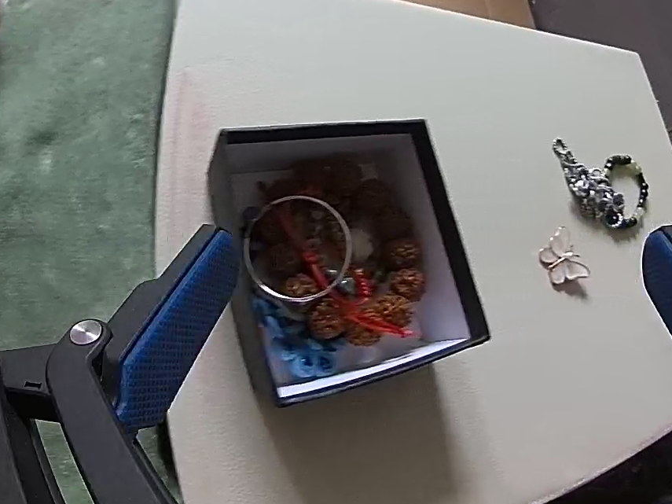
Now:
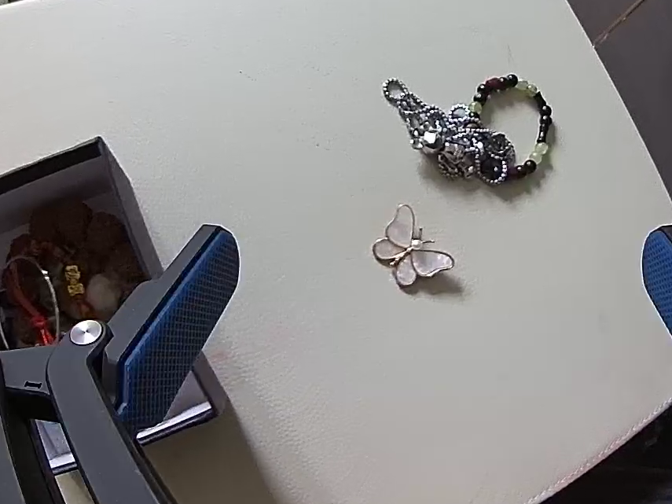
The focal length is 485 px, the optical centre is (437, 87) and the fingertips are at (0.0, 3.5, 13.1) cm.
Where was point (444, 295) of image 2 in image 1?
[576, 296]
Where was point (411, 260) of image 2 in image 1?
[563, 266]
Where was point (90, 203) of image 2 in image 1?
[365, 168]
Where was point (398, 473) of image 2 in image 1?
[534, 426]
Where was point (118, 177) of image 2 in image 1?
[427, 156]
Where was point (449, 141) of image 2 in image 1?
[593, 191]
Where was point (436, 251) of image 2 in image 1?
[579, 263]
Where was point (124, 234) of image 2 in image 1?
[393, 201]
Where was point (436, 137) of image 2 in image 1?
[584, 186]
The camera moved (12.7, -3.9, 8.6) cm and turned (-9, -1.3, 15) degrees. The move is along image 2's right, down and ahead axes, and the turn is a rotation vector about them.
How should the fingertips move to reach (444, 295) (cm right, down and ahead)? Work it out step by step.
In image 1: (576, 296)
Lens distortion: too large to triangulate
Depth by eye ≈ 22.8 cm
Right of the camera ≈ 0.3 cm
Down from the camera ≈ 10.4 cm
From the fingertips = (right, down, depth) - fingertips = (0.3, 10.4, 22.8) - (0.0, 3.5, 13.1) = (0.3, 6.9, 9.7) cm
Would closing now pinch that exact spot? no
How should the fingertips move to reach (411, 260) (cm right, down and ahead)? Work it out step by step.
In image 1: (563, 266)
Lens distortion: too large to triangulate
Depth by eye ≈ 23.0 cm
Right of the camera ≈ -1.3 cm
Down from the camera ≈ 8.6 cm
From the fingertips = (right, down, depth) - fingertips = (-1.3, 8.6, 23.0) - (0.0, 3.5, 13.1) = (-1.3, 5.1, 9.9) cm
Would closing now pinch that exact spot? no
